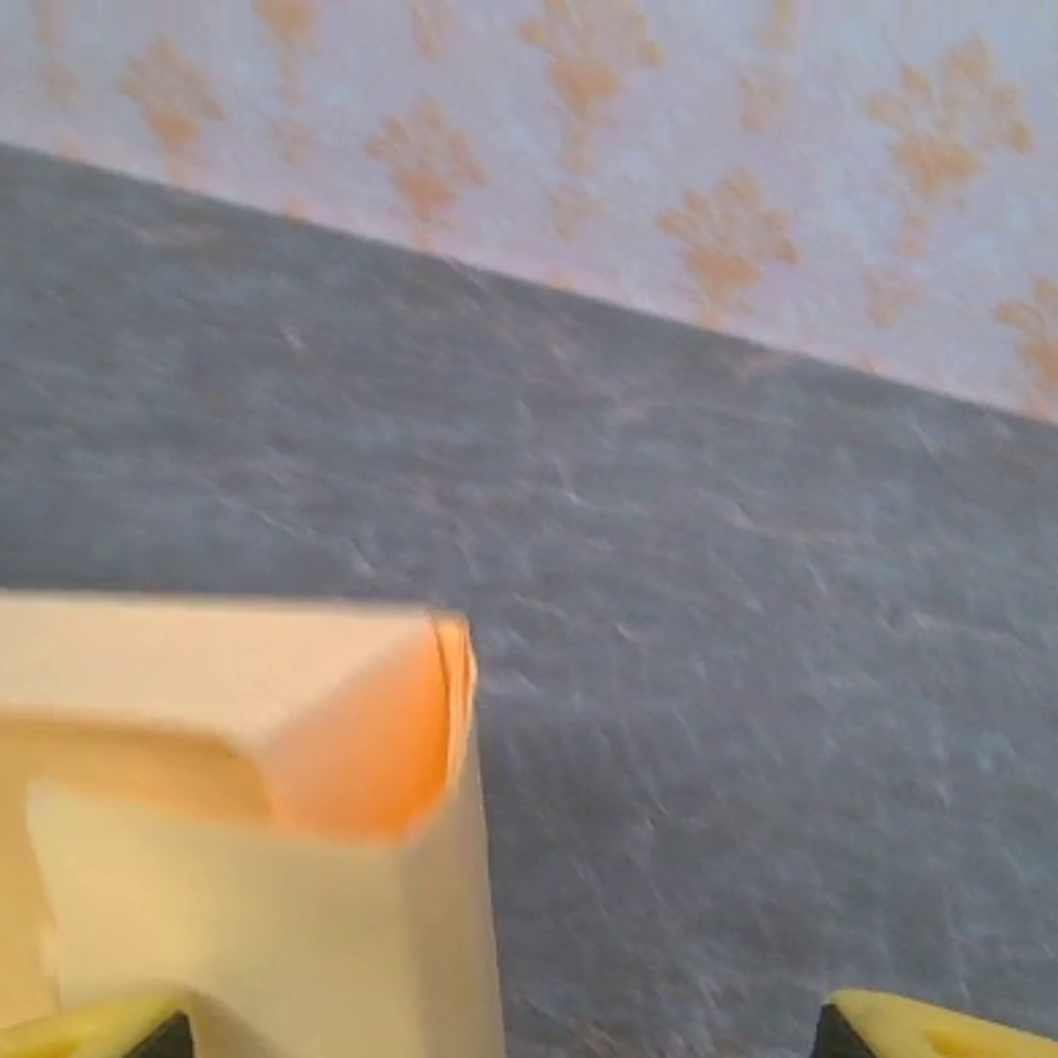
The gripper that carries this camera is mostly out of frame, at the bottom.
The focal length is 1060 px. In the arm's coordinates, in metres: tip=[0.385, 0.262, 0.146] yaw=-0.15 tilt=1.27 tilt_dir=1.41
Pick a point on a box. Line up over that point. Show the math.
Box: pixel (272, 788)
Where the gripper would land: below the image
Offset right in the image ≈ -0.021 m
Offset up in the image ≈ 0.015 m
Image right, in the arm's axes = (cos(yaw), sin(yaw)) = (cos(-0.15), sin(-0.15)) = (0.989, -0.149)
Image up, in the arm's axes = (-sin(yaw), cos(yaw)) = (0.149, 0.989)
Move = offset right * image right + offset up * image up = -0.021 * (0.989, -0.149) + 0.015 * (0.149, 0.989) = (-0.019, 0.018) m
Goal = tip + move = (0.385, 0.262) + (-0.019, 0.018) = (0.366, 0.280) m
Length of the move = sqrt((-0.019)^2 + 0.018^2) = 0.026 m
Lined up before moving (within 0.02 m)? 0.026 >= 0.02, so no
